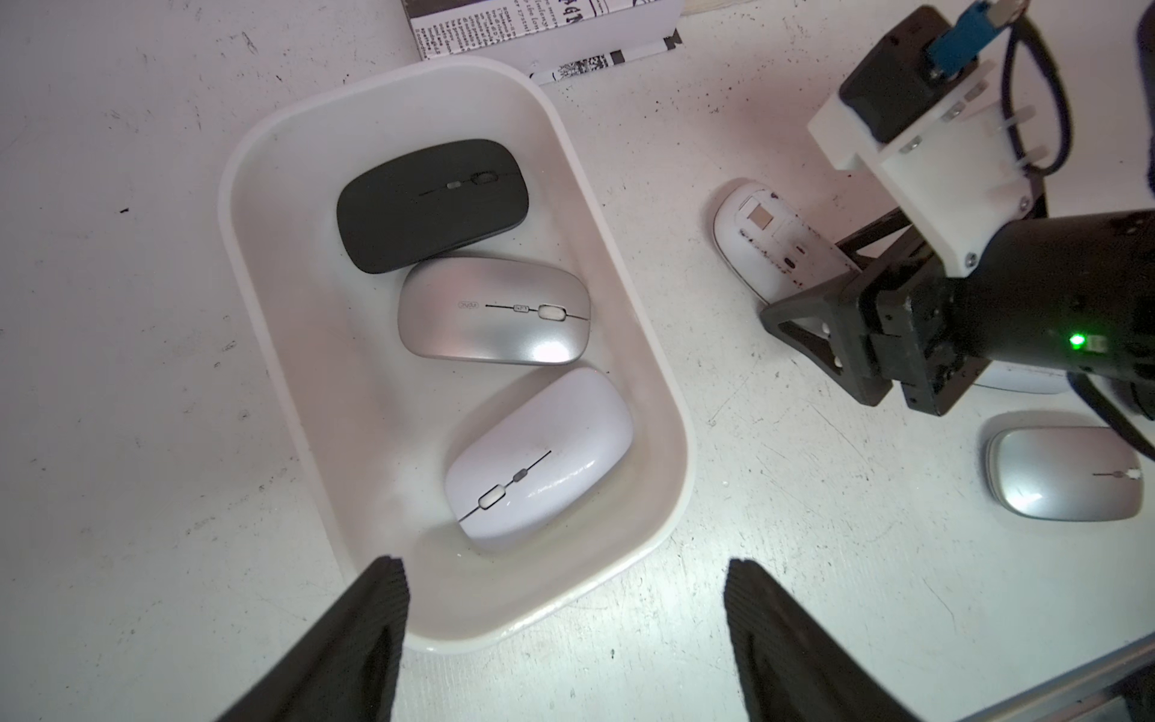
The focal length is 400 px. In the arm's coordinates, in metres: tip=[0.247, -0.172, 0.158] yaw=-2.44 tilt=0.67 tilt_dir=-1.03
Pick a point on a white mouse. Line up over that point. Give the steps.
White mouse: pixel (547, 452)
Going straight down, the gripper lands at: (550, 501)
Offset right in the picture ≈ -0.002 m
Offset up in the picture ≈ 0.024 m
Picture right, in the arm's axes = (cos(yaw), sin(yaw)) = (cos(-2.44), sin(-2.44)) = (-0.764, -0.645)
Picture up, in the arm's axes = (-sin(yaw), cos(yaw)) = (0.645, -0.764)
Move = offset right × picture right + offset up × picture up = -0.002 × (-0.764, -0.645) + 0.024 × (0.645, -0.764) = (0.017, -0.017) m
Target = tip + move = (0.247, -0.172) + (0.017, -0.017) = (0.264, -0.189) m
Distance to move = √(0.017² + (-0.017)²) = 0.024 m
Lined up to begin with (within 0.02 m)? 0.024 ≥ 0.02, so no
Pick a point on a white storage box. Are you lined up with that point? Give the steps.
White storage box: pixel (387, 412)
Going straight down, the gripper lands at: (550, 501)
Offset right in the picture ≈ -0.095 m
Offset up in the picture ≈ 0.045 m
Picture right, in the arm's axes = (cos(yaw), sin(yaw)) = (cos(-2.44), sin(-2.44)) = (-0.764, -0.645)
Picture up, in the arm's axes = (-sin(yaw), cos(yaw)) = (0.645, -0.764)
Move = offset right × picture right + offset up × picture up = -0.095 × (-0.764, -0.645) + 0.045 × (0.645, -0.764) = (0.102, 0.027) m
Target = tip + move = (0.247, -0.172) + (0.102, 0.027) = (0.349, -0.145) m
Distance to move = √(0.102² + 0.027²) = 0.106 m
Lined up (within 0.02 m)? 0.106 ≥ 0.02, so no
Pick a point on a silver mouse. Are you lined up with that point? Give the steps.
Silver mouse: pixel (479, 309)
Going straight down, the gripper lands at: (550, 501)
Offset right in the picture ≈ -0.042 m
Offset up in the picture ≈ 0.098 m
Picture right, in the arm's axes = (cos(yaw), sin(yaw)) = (cos(-2.44), sin(-2.44)) = (-0.764, -0.645)
Picture up, in the arm's axes = (-sin(yaw), cos(yaw)) = (0.645, -0.764)
Move = offset right × picture right + offset up × picture up = -0.042 × (-0.764, -0.645) + 0.098 × (0.645, -0.764) = (0.095, -0.048) m
Target = tip + move = (0.247, -0.172) + (0.095, -0.048) = (0.342, -0.220) m
Distance to move = √(0.095² + (-0.048)²) = 0.106 m
Lined up (within 0.02 m)? 0.106 ≥ 0.02, so no
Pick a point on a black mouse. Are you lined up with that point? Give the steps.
Black mouse: pixel (447, 197)
Going straight down, the gripper lands at: (550, 501)
Offset right in the picture ≈ -0.063 m
Offset up in the picture ≈ 0.162 m
Picture right, in the arm's axes = (cos(yaw), sin(yaw)) = (cos(-2.44), sin(-2.44)) = (-0.764, -0.645)
Picture up, in the arm's axes = (-sin(yaw), cos(yaw)) = (0.645, -0.764)
Move = offset right × picture right + offset up × picture up = -0.063 × (-0.764, -0.645) + 0.162 × (0.645, -0.764) = (0.153, -0.083) m
Target = tip + move = (0.247, -0.172) + (0.153, -0.083) = (0.400, -0.255) m
Distance to move = √(0.153² + (-0.083)²) = 0.174 m
Lined up (within 0.02 m)? 0.174 ≥ 0.02, so no
